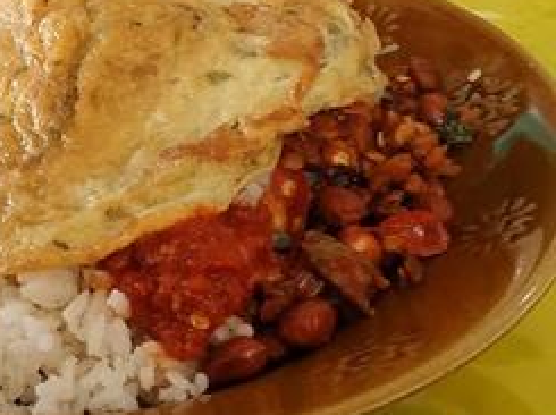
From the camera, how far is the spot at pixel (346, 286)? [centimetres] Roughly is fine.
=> Roughly 34 cm.
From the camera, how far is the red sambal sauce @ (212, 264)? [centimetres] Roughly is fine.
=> Roughly 35 cm.
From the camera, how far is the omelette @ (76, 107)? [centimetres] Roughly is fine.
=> Roughly 36 cm.
